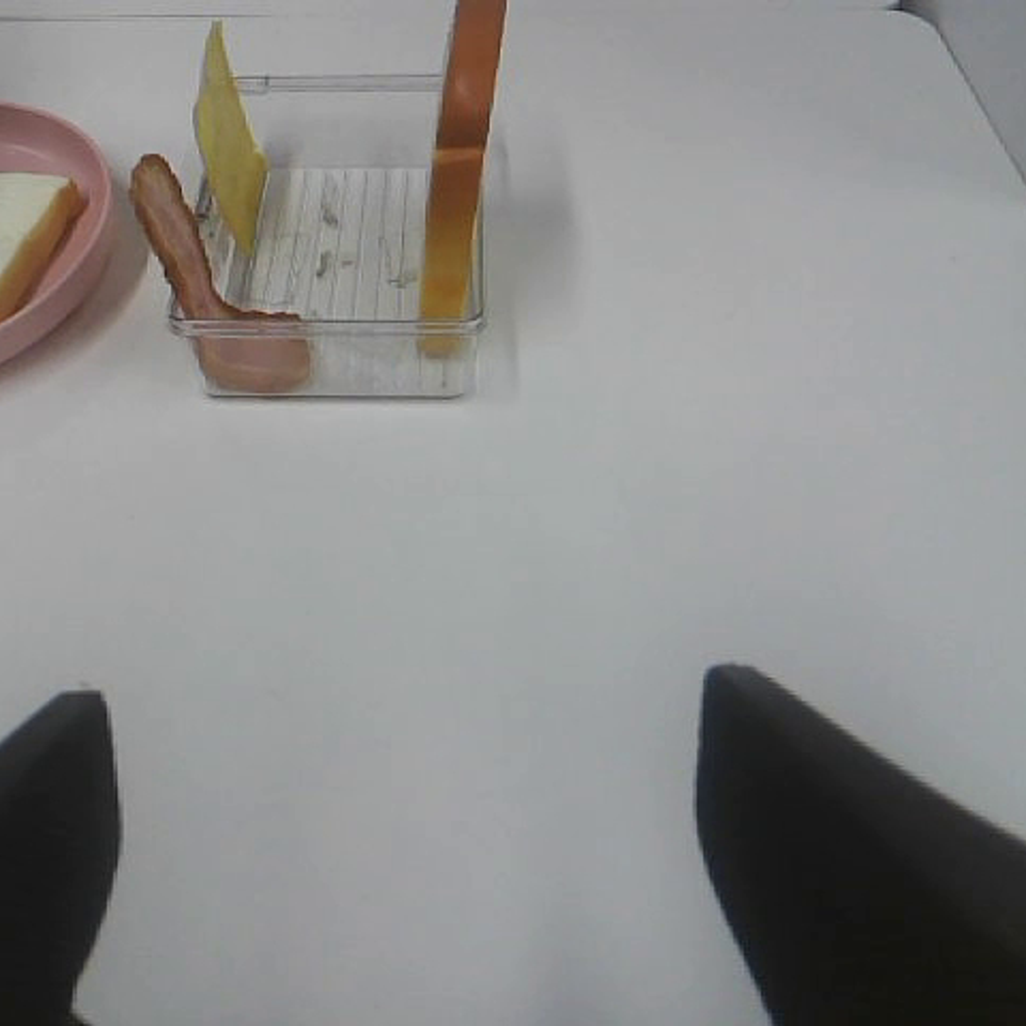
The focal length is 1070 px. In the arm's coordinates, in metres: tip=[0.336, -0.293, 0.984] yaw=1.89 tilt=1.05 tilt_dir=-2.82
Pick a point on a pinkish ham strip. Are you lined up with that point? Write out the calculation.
Pinkish ham strip: at (182, 255)
Where the gripper would land, going straight down: below the image
Gap right in the image ≈ -0.080 m
Gap up in the image ≈ 0.294 m
Image right, in the arm's axes = (cos(yaw), sin(yaw)) = (cos(1.89), sin(1.89)) = (-0.314, 0.949)
Image up, in the arm's axes = (-sin(yaw), cos(yaw)) = (-0.949, -0.314)
Move = gap right × image right + gap up × image up = -0.080 × (-0.314, 0.949) + 0.294 × (-0.949, -0.314) = (-0.254, -0.168) m
New position = tip + move = (0.336, -0.293) + (-0.254, -0.168) = (0.082, -0.461) m
Length of the move = √((-0.254)² + (-0.168)²) = 0.305 m
Lined up (within 0.02 m)? 0.305 ≥ 0.02, so no
